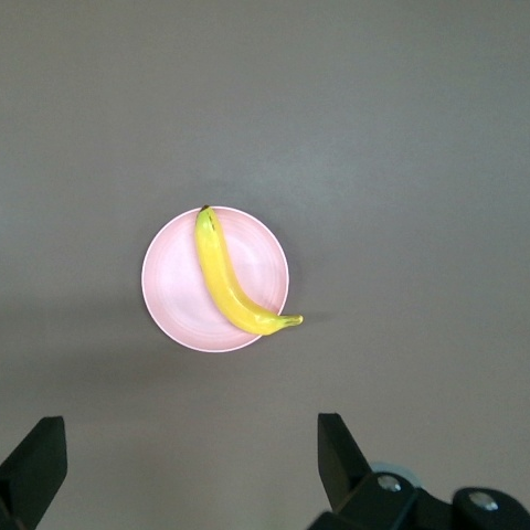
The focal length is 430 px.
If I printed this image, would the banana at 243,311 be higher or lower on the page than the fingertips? Higher.
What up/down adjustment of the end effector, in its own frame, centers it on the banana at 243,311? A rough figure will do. Down by 0.04 m.
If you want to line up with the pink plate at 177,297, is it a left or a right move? Left.
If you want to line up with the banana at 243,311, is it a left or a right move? Right.
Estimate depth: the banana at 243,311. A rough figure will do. 0.56 m.
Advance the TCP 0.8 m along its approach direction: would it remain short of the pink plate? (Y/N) N.
